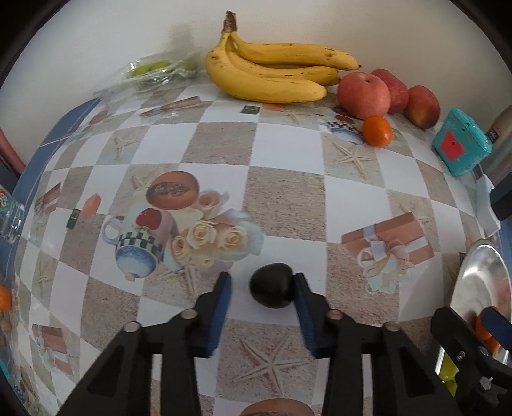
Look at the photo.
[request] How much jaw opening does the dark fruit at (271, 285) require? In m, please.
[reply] 0.026
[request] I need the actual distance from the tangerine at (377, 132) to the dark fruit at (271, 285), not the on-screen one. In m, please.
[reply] 0.184
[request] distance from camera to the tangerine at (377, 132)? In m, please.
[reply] 0.161
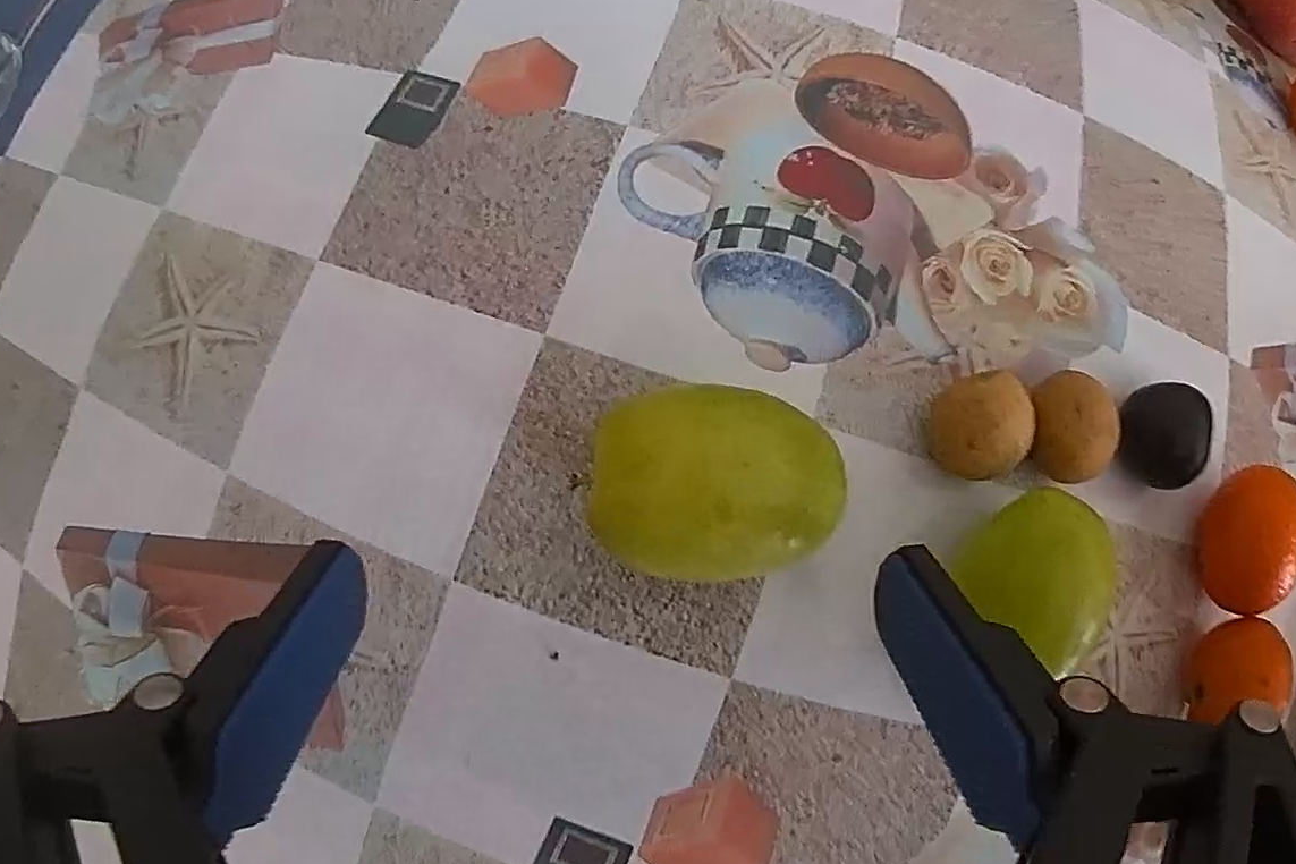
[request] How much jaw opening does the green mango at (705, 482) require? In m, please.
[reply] 0.048
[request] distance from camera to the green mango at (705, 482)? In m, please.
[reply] 0.120
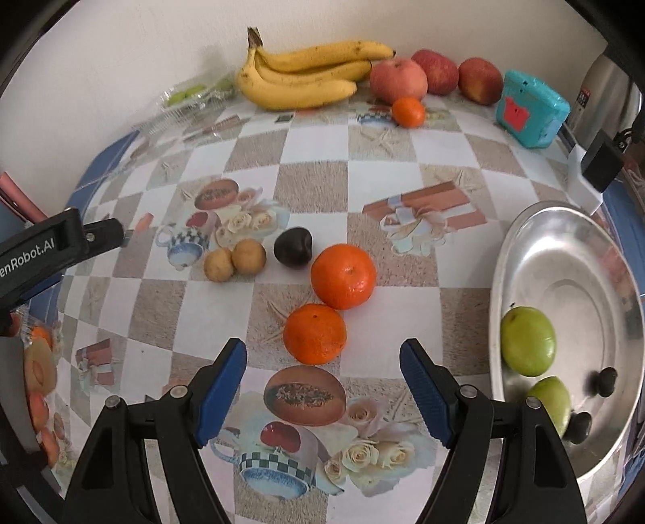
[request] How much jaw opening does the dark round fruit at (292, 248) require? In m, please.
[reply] 0.027
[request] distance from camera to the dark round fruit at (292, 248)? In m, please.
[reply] 0.163
